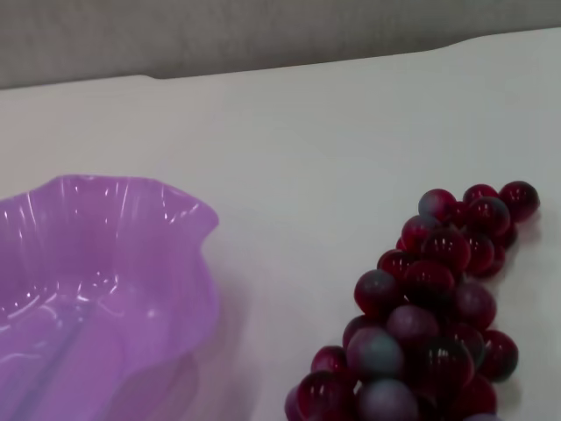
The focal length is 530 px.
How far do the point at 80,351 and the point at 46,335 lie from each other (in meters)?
0.027

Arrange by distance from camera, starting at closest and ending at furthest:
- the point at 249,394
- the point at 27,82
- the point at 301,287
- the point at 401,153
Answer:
the point at 249,394
the point at 301,287
the point at 401,153
the point at 27,82

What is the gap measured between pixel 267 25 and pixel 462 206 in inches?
15.80

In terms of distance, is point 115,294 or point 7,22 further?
point 7,22

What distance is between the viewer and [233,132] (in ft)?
1.519

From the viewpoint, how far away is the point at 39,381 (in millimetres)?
259

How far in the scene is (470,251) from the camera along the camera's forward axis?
231 mm

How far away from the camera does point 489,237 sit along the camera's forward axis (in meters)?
0.248

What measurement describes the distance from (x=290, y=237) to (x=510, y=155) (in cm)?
15.1

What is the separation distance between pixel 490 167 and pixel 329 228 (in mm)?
110

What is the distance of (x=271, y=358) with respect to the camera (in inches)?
9.49

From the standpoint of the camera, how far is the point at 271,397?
0.223 m

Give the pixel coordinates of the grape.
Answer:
[429, 317]

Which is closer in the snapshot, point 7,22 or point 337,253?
point 337,253

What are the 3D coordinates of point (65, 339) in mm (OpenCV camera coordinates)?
(-115, 67, 279)

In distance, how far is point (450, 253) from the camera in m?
0.223

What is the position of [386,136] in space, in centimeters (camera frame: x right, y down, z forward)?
(7.5, -5.7, 39.9)

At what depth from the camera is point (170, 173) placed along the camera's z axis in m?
0.423
